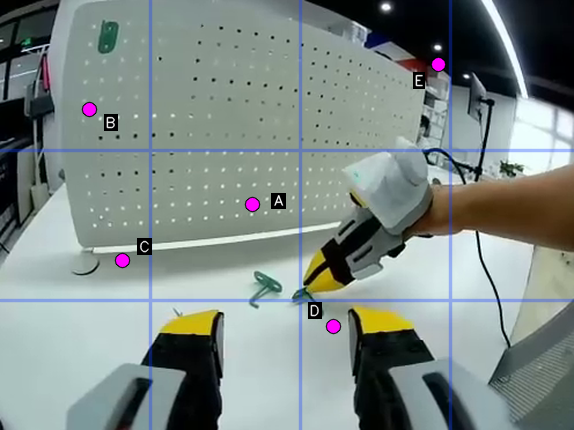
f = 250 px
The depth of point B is two hundred fifteen millimetres.
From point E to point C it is five thousand five hundred forty-five millimetres.
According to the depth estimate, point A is three hundred ninety-eight millimetres from the camera.
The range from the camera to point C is three hundred two millimetres.
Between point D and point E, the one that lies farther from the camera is point E.
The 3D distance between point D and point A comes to two hundred twenty-nine millimetres.
